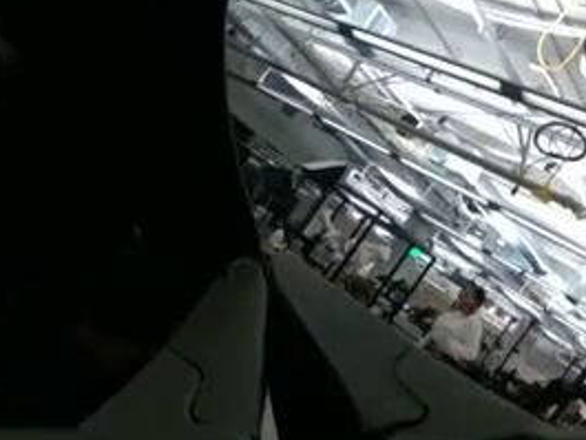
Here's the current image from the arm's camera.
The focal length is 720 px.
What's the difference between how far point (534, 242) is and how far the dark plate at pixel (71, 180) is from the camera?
4.85 m
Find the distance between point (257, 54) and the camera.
5.38 m
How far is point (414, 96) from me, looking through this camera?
5.30 m
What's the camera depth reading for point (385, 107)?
5.39 m
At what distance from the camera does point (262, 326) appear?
0.08 m
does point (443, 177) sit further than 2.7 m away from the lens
yep
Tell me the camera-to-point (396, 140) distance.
5.32 m
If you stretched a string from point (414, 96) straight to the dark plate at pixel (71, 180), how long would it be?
5.32 m
